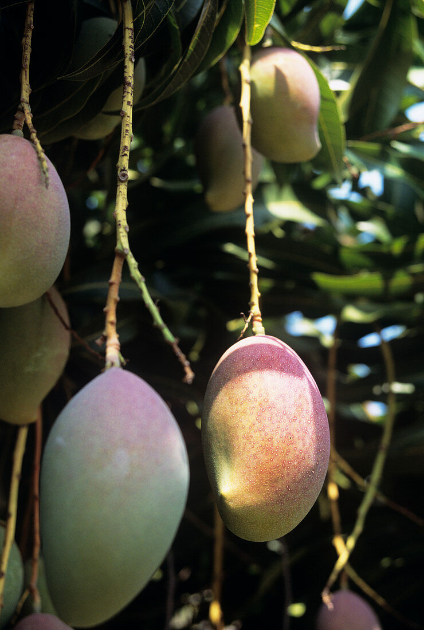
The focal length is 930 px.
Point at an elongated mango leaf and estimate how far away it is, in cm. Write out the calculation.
Pixel: (330, 128)
Opposite edges: (312, 62), (337, 181)
Size in pixels = √((337 - 312)² + (181 - 62)²) = 122 px
Actual size ≈ 9.4 cm
Depth = focal length · actual size / size in pixels = 930 · 9.4 / 122 = 71.7 cm
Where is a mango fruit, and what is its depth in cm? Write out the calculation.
Pixel: (264, 438)
Opposite edges: (260, 336), (267, 539)
Size in pixels = √((267 - 260)² + (539 - 336)²) = 203 px
Actual size ≈ 10.5 cm
Depth = focal length · actual size / size in pixels = 930 · 10.5 / 203 = 48.1 cm
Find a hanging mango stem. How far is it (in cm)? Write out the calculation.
Pixel: (248, 197)
Opposite edges: (244, 46), (254, 333)
Size in pixels = √((254 - 244)² + (333 - 46)²) = 287 px
Actual size ≈ 17.0 cm
Depth = focal length · actual size / size in pixels = 930 · 17.0 / 287 = 55.1 cm
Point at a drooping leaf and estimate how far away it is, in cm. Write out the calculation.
Pixel: (289, 206)
Opposite edges: (264, 191), (322, 225)
Size in pixels = √((322 - 264)² + (225 - 191)²) = 67 px
Actual size ≈ 6.7 cm
Depth = focal length · actual size / size in pixels = 930 · 6.7 / 67 = 93.0 cm
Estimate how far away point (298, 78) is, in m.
0.64
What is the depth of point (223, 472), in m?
0.48
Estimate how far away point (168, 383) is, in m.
0.88
